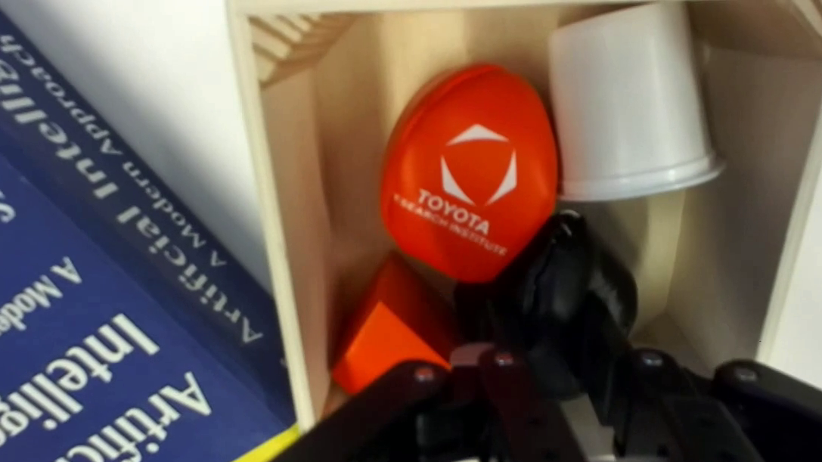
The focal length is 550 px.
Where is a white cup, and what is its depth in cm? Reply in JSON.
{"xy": [628, 99], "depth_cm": 14.8}
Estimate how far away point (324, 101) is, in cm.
17.6
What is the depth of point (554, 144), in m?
0.168
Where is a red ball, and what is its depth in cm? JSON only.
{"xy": [472, 173], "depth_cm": 15.6}
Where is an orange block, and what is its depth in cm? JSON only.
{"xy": [392, 341], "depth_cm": 16.3}
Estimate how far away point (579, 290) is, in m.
0.162
